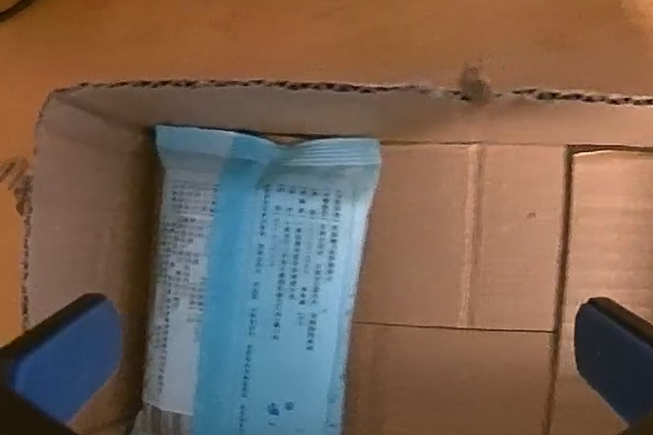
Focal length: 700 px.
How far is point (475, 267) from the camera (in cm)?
22.9
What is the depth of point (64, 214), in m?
0.191
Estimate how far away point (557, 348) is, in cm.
22.3
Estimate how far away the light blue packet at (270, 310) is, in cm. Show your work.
Real span ≈ 6.6 cm
Opposite edges: (150, 299), (352, 319)
Span in the image = √((352 − 150)² + (319 − 299)²) = 203 px
Distance = focal length × real span / span in the image = 700 × 6.6 / 203 = 22.8 cm
